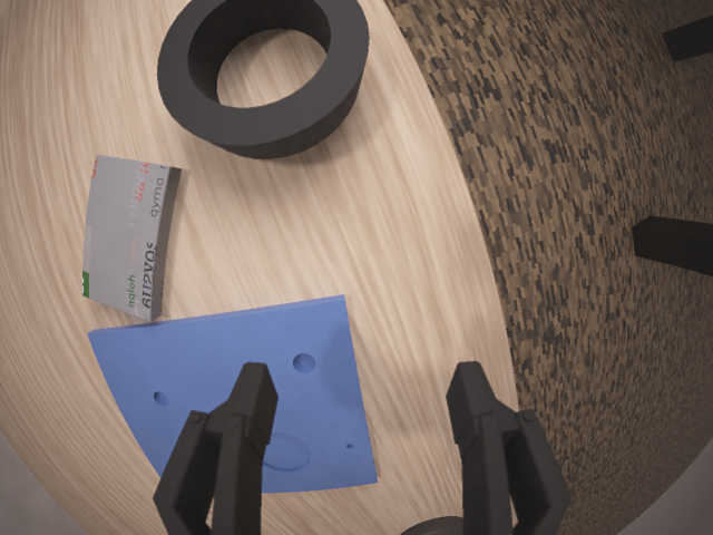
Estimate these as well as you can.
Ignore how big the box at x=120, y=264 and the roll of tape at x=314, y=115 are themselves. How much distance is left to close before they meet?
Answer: 1.1in
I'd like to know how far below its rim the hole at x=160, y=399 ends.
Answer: 0.2in
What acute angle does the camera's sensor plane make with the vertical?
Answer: 78°
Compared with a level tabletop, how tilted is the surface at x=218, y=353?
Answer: 0°
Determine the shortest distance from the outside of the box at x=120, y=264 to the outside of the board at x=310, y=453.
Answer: 0.2in
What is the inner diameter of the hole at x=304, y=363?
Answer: 0.6in
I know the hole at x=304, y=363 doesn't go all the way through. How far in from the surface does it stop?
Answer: 0.3in
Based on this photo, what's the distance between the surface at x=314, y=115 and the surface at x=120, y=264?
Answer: 6.3in
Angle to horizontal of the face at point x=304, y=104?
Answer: 0°
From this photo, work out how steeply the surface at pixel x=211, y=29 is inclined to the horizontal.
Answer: 90°
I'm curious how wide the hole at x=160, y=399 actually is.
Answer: 0.6in
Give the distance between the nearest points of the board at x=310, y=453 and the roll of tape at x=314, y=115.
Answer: 3.6in
